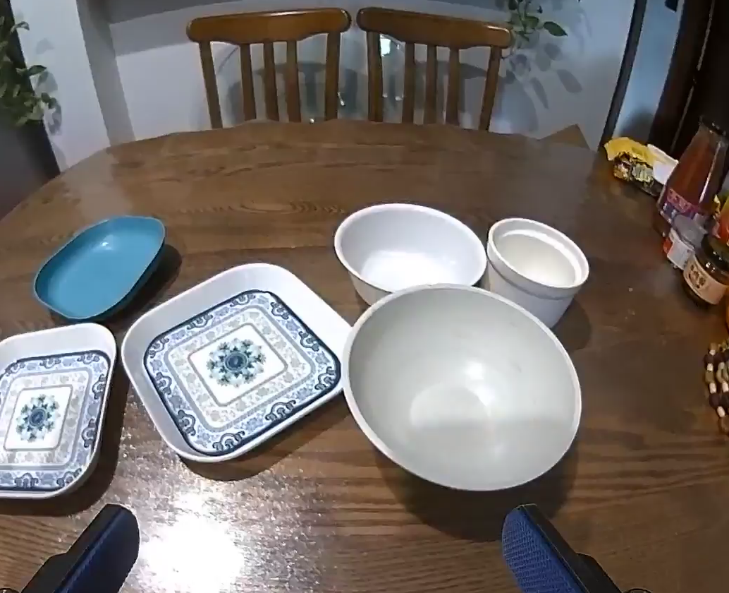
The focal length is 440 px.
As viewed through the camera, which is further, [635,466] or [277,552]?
[635,466]

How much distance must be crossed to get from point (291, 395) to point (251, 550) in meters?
0.103

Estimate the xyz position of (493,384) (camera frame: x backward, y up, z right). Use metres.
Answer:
(-0.270, -0.054, 0.085)

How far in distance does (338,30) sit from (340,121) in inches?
22.78

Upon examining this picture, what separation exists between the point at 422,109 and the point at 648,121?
254.6 centimetres

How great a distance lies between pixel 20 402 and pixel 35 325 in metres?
0.087

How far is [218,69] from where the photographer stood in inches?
43.99

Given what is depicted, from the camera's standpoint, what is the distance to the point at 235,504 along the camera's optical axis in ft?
0.705

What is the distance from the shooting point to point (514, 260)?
34.3cm

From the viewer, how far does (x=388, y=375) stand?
25.8 centimetres

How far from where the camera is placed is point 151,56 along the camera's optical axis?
112.2 centimetres

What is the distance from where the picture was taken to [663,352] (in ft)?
1.077

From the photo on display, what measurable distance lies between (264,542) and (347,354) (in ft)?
0.367

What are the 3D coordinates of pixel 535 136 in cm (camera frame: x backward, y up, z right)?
(-141.7, 59.5, 61.5)

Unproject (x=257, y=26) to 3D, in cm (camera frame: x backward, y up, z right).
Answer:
(-96.3, 72.4, -25.0)

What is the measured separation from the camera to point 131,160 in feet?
1.754

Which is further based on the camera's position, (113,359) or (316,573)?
(113,359)

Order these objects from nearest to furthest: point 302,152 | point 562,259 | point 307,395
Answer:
point 307,395
point 562,259
point 302,152

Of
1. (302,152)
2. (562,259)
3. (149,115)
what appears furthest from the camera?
(149,115)

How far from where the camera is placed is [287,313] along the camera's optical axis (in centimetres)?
32.3

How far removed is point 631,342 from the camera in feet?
1.092

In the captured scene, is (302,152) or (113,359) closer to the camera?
(113,359)

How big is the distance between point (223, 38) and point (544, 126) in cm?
107.7
